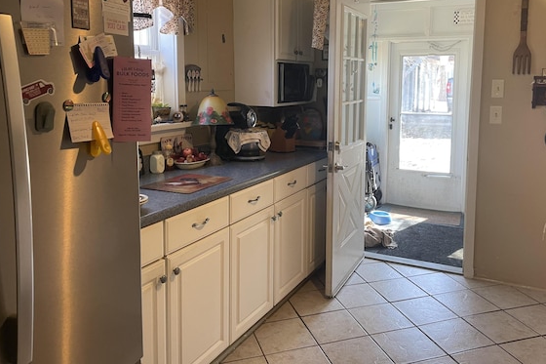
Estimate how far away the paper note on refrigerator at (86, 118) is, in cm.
121.3
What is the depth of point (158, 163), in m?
2.414
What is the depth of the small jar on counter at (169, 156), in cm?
253.7
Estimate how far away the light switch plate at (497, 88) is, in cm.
308.2
